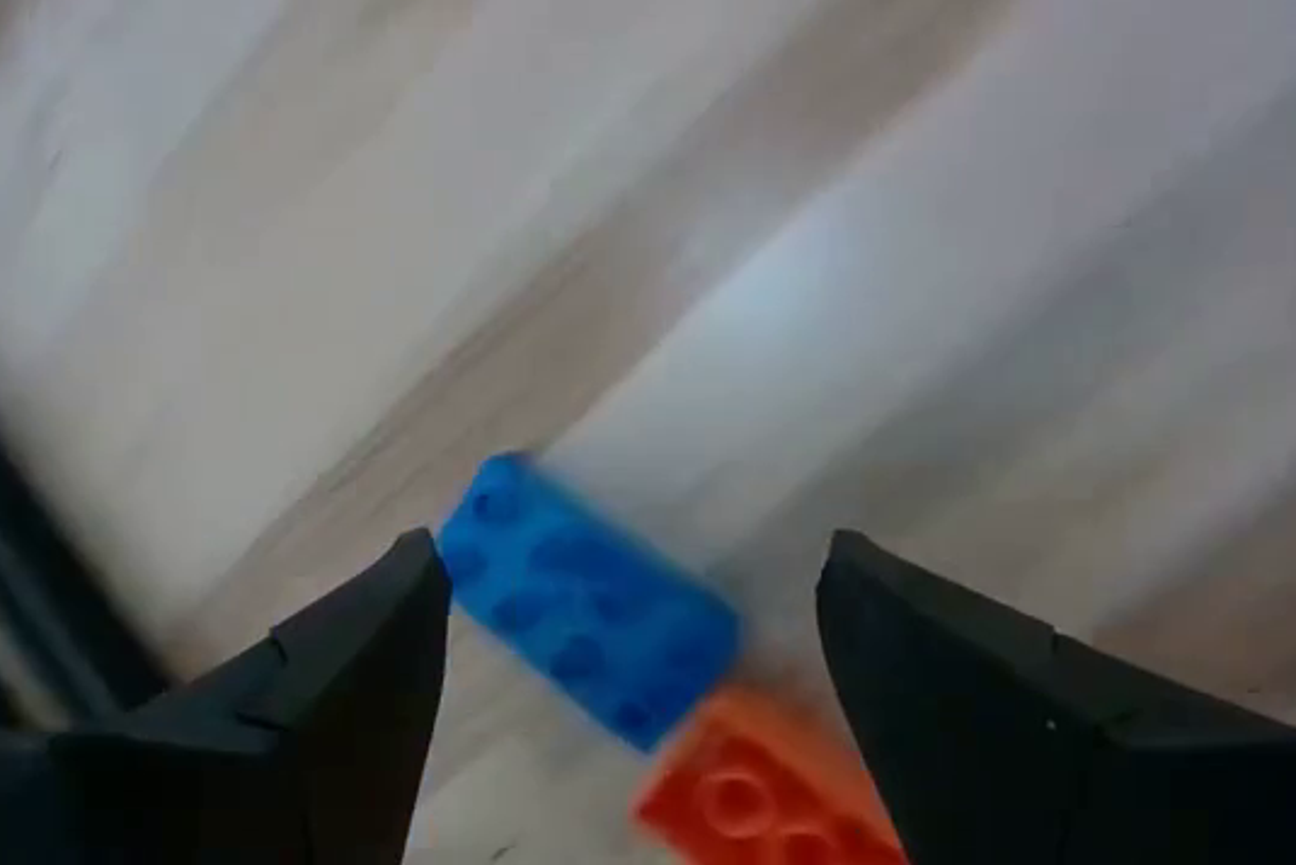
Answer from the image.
width of the blue block at (568, 587)? In mm, please.
=> 32
How far is the blue block at (568, 587) from me, looking through this camera? In mm, please.
=> 154
How long would a straight line from the orange block at (757, 798) to the blue block at (568, 587) be? In mm, please.
=> 54
